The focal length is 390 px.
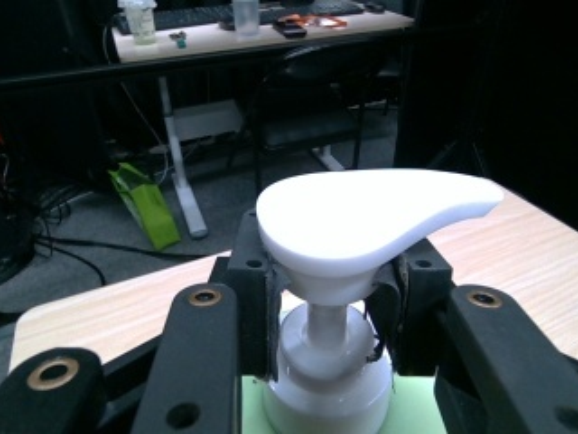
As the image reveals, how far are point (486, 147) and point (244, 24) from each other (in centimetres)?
102.9

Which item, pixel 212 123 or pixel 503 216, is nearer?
pixel 503 216

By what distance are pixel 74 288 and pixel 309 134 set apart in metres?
0.986

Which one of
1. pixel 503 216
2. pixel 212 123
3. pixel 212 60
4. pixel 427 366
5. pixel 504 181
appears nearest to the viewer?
pixel 427 366

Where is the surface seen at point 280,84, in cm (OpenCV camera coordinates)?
(-2.5, -40.2, 118.9)

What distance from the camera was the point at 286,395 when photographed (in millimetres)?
111

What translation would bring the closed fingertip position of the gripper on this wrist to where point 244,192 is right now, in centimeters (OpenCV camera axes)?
(-21.3, -11.9, 169.6)

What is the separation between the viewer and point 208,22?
1.369 m

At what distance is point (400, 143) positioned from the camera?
1.836 meters

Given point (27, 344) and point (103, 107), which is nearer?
point (27, 344)

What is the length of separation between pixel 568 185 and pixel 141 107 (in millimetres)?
1726

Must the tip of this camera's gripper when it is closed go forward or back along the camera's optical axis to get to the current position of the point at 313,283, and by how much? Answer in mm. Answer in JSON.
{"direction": "back", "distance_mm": 27}

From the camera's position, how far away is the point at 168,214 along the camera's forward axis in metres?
1.437

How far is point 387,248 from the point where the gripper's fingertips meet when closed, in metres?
0.033

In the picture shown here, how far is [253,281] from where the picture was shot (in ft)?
0.265

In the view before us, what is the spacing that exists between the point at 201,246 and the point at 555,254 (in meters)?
1.197

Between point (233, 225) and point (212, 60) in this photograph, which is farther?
point (233, 225)

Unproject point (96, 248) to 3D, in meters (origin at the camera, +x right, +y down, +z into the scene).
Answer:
(-0.755, 0.124, 1.533)

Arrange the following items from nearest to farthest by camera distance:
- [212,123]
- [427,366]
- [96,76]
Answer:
[427,366] → [96,76] → [212,123]

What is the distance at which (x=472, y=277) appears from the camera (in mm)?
540

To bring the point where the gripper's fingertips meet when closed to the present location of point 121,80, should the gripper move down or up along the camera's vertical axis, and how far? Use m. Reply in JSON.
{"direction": "up", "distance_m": 0.344}

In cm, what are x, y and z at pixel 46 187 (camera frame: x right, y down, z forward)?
(-115.2, -14.1, 184.8)

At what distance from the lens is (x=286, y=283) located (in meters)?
0.090

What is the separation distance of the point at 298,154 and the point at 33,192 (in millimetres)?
1251

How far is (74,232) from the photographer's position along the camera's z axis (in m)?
1.617

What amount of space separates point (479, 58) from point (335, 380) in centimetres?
154.0

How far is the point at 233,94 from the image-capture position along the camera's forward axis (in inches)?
68.73
